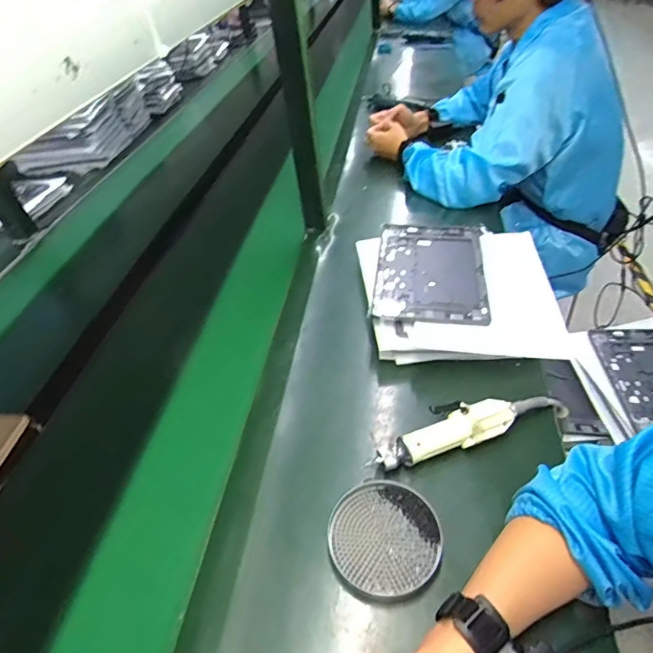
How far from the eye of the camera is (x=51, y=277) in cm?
107.2

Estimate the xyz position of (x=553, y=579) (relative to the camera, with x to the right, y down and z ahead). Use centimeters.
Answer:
(20.4, 22.7, 41.9)

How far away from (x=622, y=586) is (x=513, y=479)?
0.147 meters

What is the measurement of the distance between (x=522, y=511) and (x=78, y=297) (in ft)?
3.591

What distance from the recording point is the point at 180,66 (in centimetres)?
183.5

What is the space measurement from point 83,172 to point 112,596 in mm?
1222

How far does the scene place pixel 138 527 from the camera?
0.516 m

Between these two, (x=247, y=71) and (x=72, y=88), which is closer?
(x=72, y=88)

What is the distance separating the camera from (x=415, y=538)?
0.479 metres

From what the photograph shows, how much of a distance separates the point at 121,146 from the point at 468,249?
3.745 ft

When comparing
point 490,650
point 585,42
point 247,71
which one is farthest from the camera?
point 247,71

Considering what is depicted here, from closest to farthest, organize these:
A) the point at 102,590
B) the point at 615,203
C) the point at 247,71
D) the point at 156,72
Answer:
the point at 102,590 < the point at 615,203 < the point at 156,72 < the point at 247,71

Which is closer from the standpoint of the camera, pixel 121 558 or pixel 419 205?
pixel 121 558

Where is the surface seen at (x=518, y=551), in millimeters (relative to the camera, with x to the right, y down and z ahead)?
(179, 210, 436)

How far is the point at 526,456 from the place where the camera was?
1.768ft

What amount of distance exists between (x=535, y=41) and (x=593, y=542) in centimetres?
87.9

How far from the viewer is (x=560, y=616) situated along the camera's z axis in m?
0.417

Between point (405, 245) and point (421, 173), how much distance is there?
0.284 metres

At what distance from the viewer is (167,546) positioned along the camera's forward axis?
0.509 m

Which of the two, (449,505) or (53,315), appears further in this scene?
(53,315)

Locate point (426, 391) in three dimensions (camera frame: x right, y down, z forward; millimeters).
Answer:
(137, 90, 640)

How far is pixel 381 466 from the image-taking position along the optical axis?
0.526 m

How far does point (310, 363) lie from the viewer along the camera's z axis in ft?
2.244
